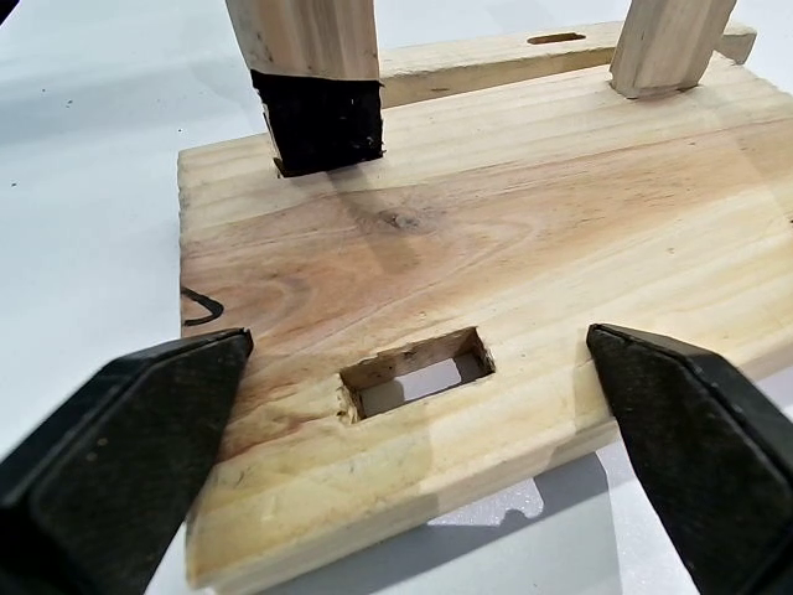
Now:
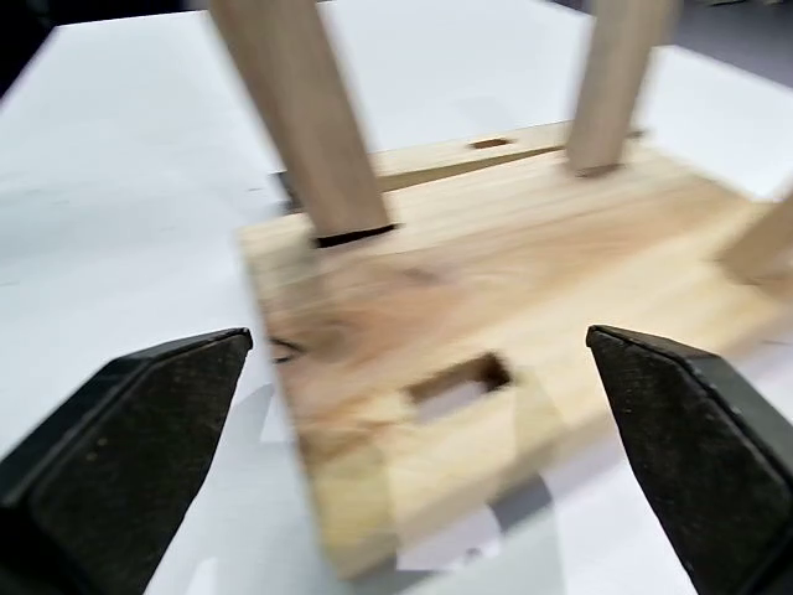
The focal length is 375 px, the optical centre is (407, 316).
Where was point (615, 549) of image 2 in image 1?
hidden
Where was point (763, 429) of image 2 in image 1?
on the gripper
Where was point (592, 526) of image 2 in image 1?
hidden
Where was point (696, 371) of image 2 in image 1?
on the gripper
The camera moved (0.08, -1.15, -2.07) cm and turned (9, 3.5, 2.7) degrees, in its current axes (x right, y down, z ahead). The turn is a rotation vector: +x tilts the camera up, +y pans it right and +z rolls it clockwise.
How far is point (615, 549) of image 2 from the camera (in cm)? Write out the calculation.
Same point in image 1: hidden, so can't triangulate
Estimated depth ~ 11.1 cm
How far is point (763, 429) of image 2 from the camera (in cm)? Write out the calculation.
Same point in image 1: it moves with the camera, so can't triangulate
Estimated depth ~ 5.2 cm
